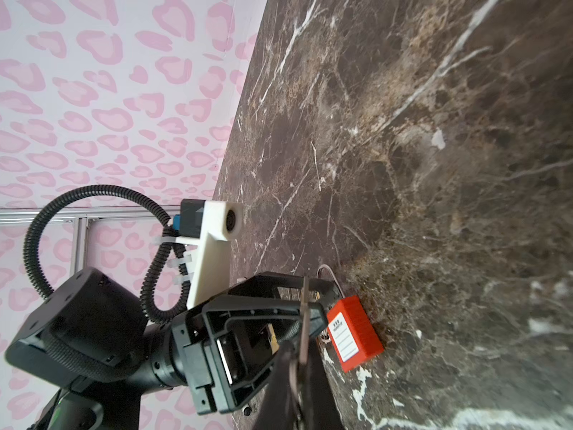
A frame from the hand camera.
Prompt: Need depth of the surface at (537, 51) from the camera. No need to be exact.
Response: 10 centimeters

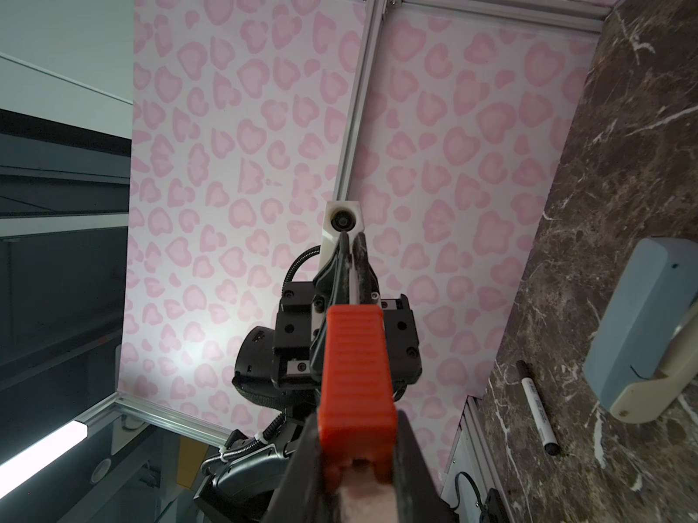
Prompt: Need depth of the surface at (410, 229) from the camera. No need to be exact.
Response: 65 centimeters

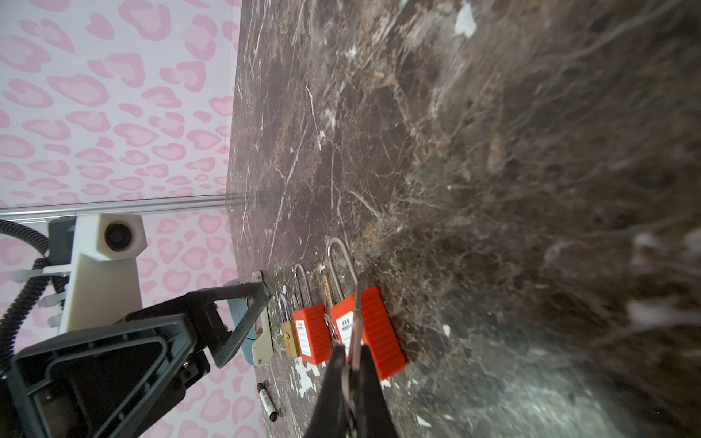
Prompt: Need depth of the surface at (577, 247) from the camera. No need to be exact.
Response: 7 centimeters

